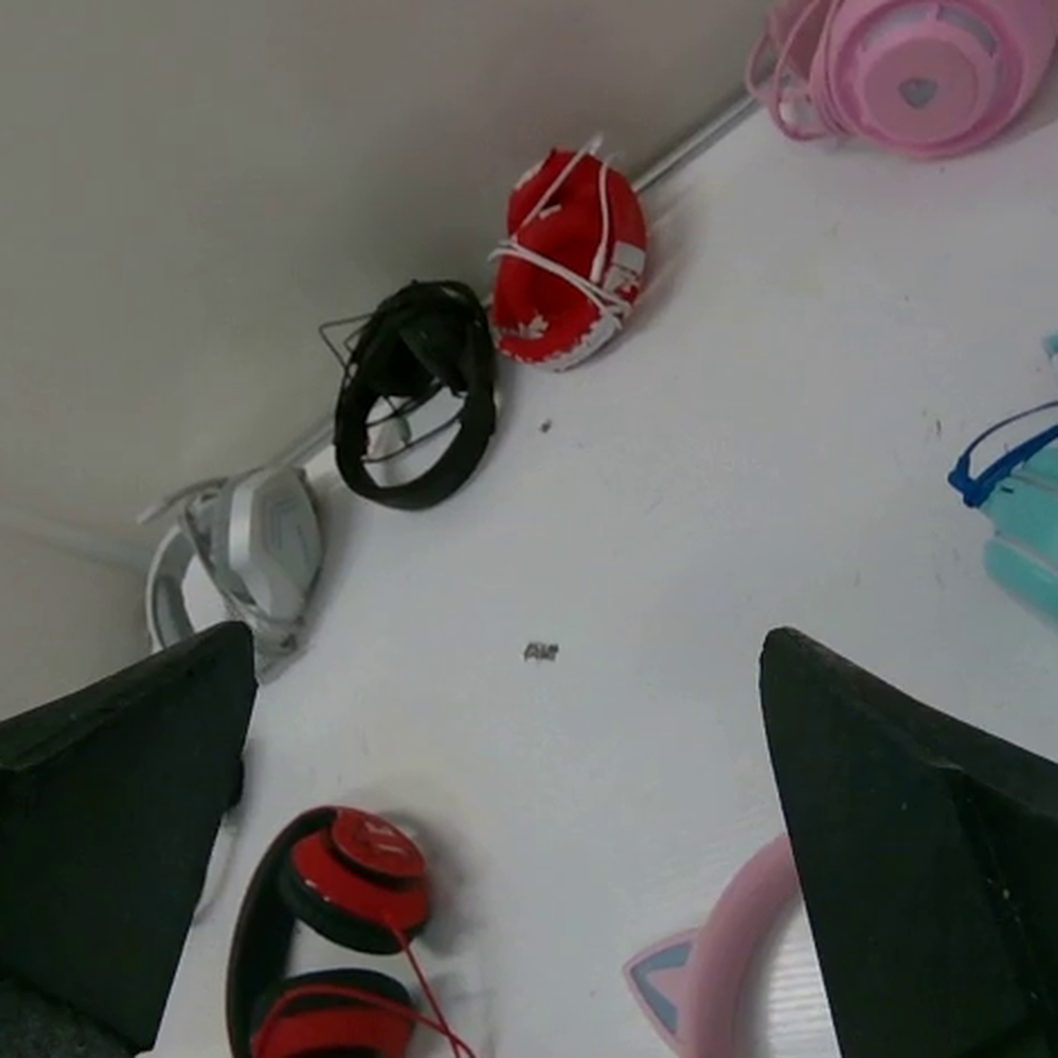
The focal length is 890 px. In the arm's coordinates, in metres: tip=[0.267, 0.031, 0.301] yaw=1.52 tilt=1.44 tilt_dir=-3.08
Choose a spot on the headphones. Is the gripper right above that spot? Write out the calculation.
Headphones: at (919, 77)
Going straight down, the gripper lands at: (1051, 866)
Gap right in the image ≈ 0.057 m (measured in the arm's xy plane; from this camera angle, the point appears left of the landing spot)
Gap up in the image ≈ 0.350 m
Image right, in the arm's axes = (cos(yaw), sin(yaw)) = (cos(1.52), sin(1.52)) = (0.051, 0.999)
Image up, in the arm's axes = (-sin(yaw), cos(yaw)) = (-0.999, 0.051)
Move = gap right × image right + gap up × image up = 0.057 × (0.051, 0.999) + 0.350 × (-0.999, 0.051) = (-0.347, 0.075) m
Goal = tip + move = (0.267, 0.031) + (-0.347, 0.075) = (-0.080, 0.106) m
Length of the move = √((-0.347)² + 0.075²) = 0.355 m
Lined up (within 0.02 m)? 0.355 ≥ 0.02, so no
